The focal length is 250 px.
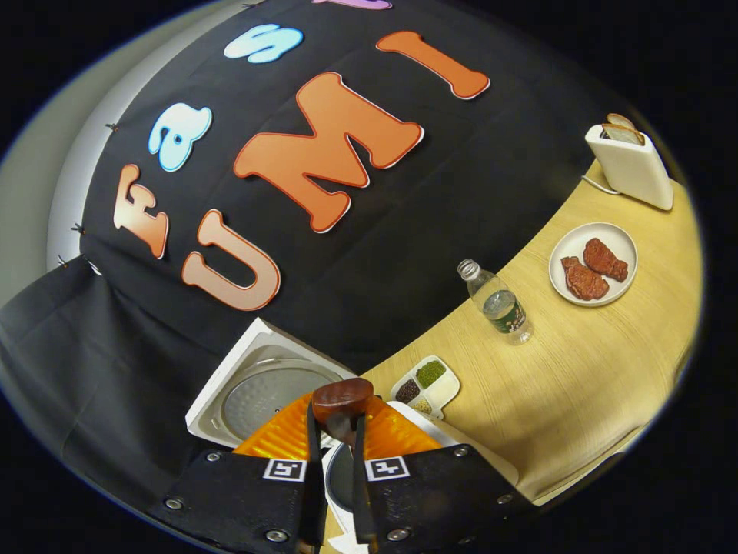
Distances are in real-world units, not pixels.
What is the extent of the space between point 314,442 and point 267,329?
0.18 meters

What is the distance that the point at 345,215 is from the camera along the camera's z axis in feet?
1.82

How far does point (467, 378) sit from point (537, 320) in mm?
190

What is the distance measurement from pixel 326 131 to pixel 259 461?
1.950 feet

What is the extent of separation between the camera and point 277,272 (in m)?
0.62

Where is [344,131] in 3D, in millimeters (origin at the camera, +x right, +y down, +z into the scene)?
(-42, -365, 456)

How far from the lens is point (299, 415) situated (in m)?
0.11

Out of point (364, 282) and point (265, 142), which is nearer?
point (265, 142)

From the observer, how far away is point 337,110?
1.403 ft

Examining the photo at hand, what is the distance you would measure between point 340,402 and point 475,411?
38.0 centimetres

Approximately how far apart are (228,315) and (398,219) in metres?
0.62

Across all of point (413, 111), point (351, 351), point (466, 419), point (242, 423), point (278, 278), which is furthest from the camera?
point (351, 351)

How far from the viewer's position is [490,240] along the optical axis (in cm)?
60.2

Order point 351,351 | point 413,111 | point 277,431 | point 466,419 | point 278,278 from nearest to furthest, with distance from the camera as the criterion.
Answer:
point 277,431
point 466,419
point 413,111
point 278,278
point 351,351

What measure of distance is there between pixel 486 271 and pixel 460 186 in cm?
28.5

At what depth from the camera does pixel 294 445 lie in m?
0.08

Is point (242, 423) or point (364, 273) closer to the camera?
point (242, 423)

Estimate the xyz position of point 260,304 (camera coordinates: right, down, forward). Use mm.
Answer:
(-320, 92, 673)

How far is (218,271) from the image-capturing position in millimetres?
615

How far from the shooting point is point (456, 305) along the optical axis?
0.70 m

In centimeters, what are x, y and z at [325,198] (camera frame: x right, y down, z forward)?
(-9.5, -20.3, 53.1)

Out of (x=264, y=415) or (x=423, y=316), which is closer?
(x=264, y=415)

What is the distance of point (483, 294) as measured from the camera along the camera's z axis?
1.213 feet
